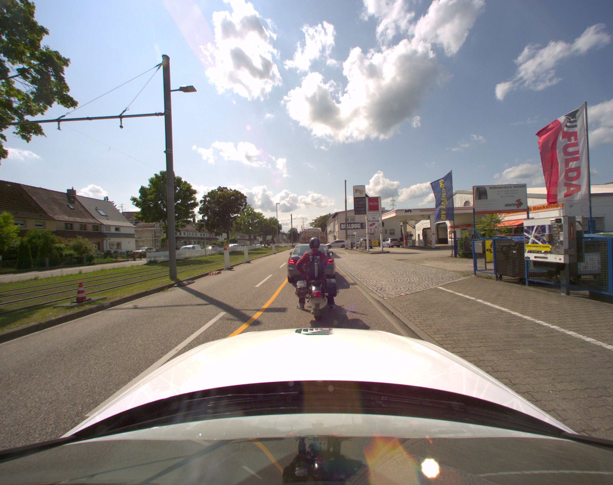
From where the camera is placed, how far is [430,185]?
55.9ft

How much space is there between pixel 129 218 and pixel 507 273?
62919mm

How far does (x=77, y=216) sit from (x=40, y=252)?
13632 millimetres

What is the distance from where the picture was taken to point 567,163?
8.56 metres

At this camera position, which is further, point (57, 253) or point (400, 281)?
point (57, 253)

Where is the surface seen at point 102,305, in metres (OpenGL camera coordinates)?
(-5.57, -1.70, -6.12)

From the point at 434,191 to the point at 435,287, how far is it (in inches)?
494

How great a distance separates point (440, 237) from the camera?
41923 mm

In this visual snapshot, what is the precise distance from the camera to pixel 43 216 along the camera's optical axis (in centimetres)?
2909

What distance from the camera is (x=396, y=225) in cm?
5939

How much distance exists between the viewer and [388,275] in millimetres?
9307

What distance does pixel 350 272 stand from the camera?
434 inches

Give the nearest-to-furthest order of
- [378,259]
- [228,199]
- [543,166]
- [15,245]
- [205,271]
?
[543,166] < [205,271] < [378,259] < [15,245] < [228,199]

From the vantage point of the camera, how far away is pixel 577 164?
8.43 meters

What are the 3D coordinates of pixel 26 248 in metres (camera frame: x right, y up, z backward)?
(-23.49, -0.63, -18.96)

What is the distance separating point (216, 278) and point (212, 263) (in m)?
10.4

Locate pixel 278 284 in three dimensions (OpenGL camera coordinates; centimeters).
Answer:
(-119, -157, -841)

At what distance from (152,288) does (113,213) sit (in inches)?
1797

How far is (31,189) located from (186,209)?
23887 millimetres

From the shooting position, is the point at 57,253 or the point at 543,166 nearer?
the point at 543,166

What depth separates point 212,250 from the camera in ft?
112

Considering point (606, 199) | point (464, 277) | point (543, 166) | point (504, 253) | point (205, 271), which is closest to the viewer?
point (504, 253)

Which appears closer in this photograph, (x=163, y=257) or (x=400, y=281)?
(x=400, y=281)
